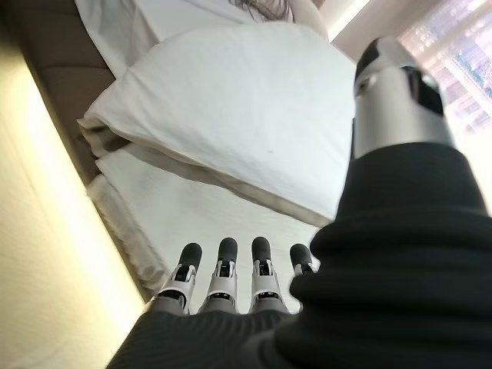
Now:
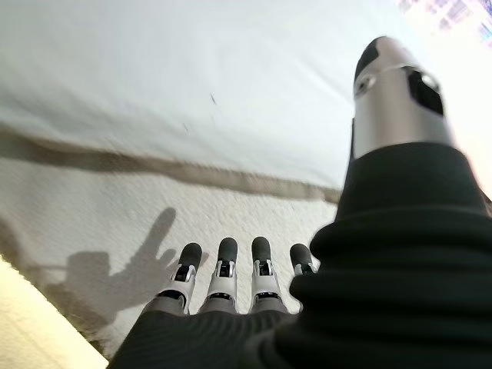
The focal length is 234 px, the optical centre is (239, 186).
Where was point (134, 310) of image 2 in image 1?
hidden
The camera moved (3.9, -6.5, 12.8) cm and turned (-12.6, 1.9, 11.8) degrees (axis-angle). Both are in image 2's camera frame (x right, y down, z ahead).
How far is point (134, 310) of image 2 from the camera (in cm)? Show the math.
Match in image 1: hidden, so can't triangulate
Depth by eye ≈ 24.3 cm
